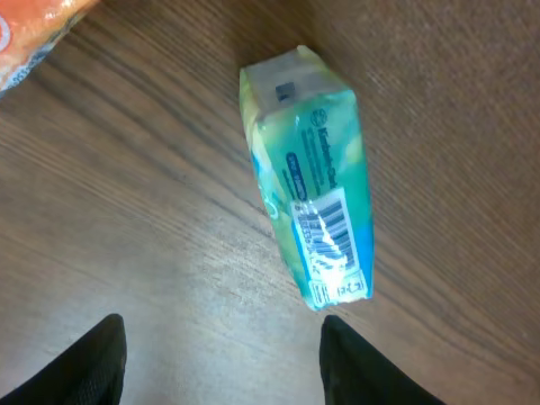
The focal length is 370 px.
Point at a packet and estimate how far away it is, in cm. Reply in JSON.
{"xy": [297, 101], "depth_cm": 8.9}
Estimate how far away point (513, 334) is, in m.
0.232
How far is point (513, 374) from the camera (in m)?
0.258
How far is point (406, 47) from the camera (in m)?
0.130
